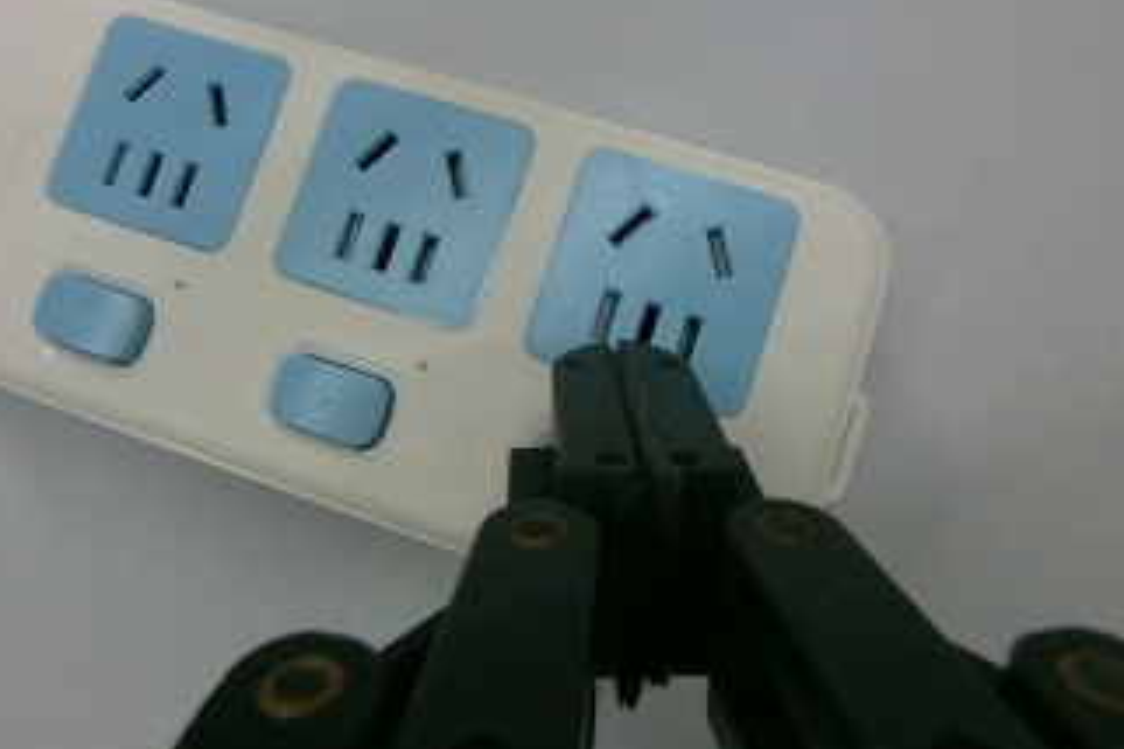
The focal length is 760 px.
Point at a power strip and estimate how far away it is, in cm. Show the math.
Pixel: (236, 236)
Edge pixels: (304, 494), (424, 73)
Size in the image = √((424 − 304)² + (494 − 73)²) = 438 px
Physical size ≈ 6.9 cm
Depth = focal length × physical size ÷ size in the image = 760 × 6.9 ÷ 438 = 12.0 cm
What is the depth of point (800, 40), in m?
0.148
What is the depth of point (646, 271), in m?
0.115
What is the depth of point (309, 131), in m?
0.122
